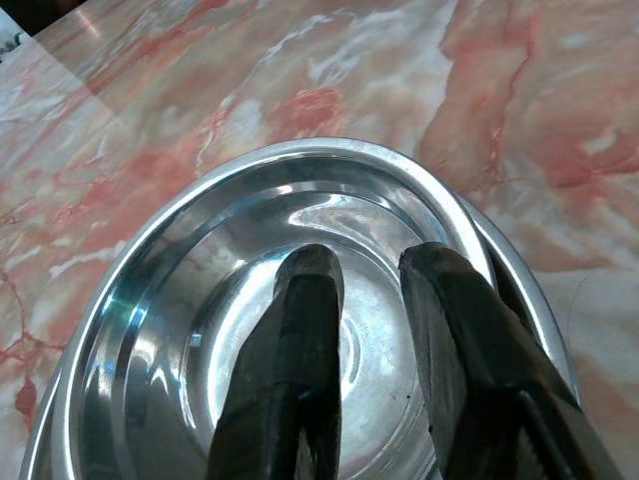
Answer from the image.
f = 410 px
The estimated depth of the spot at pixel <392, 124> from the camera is 8.6 inches.
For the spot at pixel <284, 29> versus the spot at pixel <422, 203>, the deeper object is the spot at pixel <284, 29>.
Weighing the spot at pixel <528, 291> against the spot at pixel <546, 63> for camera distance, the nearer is the spot at pixel <528, 291>.
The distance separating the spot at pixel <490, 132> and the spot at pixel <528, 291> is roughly 4.0 inches.
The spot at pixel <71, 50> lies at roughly 21.2 inches from the camera.
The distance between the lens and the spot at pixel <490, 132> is 7.5 inches.
